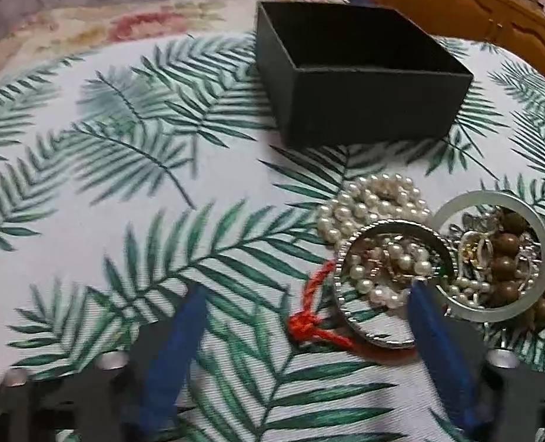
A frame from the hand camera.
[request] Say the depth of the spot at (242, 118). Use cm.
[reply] About 24.3 centimetres.
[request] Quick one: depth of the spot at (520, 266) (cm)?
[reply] 15.1 centimetres, roughly.
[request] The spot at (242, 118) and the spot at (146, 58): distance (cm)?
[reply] ~13.1 centimetres
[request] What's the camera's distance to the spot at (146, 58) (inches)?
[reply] Around 11.5 inches.
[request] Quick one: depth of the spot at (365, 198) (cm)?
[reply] Close to 19.1 centimetres.
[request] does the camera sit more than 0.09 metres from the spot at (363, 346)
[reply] Yes
